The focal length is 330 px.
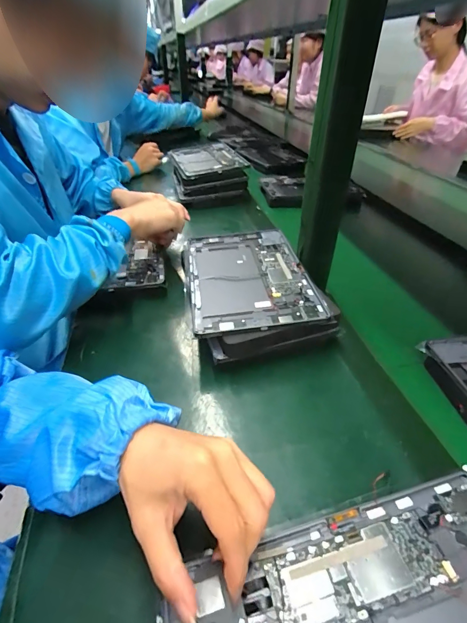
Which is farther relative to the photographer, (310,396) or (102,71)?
(102,71)

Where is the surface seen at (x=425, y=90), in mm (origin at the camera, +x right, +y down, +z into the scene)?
(959, -1105, 1646)

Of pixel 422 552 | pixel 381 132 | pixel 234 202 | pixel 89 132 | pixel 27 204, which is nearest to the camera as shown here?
pixel 422 552

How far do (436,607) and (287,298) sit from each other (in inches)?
12.20

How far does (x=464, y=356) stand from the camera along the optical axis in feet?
1.286

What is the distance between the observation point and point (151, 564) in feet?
0.630

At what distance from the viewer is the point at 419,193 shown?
100.2 centimetres

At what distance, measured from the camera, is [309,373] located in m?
0.410

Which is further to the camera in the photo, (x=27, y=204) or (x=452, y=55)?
(x=452, y=55)

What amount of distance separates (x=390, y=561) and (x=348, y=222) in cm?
73.7

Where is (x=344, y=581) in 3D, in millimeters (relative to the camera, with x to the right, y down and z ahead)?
(76, 183, 224)

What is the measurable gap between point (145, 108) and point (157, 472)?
1333 millimetres

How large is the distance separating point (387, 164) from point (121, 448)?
1356mm

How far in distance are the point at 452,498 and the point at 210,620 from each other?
0.204 meters

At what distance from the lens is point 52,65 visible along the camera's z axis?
0.591 m

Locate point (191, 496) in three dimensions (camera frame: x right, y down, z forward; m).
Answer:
(-0.026, 0.111, 0.198)

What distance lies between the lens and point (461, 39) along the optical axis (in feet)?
4.844

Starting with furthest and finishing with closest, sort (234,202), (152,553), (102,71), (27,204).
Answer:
1. (234,202)
2. (102,71)
3. (27,204)
4. (152,553)

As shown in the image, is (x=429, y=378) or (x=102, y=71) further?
(x=102, y=71)

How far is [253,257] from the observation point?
1.732ft

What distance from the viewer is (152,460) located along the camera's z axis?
0.717ft

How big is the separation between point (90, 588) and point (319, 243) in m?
0.751

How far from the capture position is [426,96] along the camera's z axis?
161.2 cm
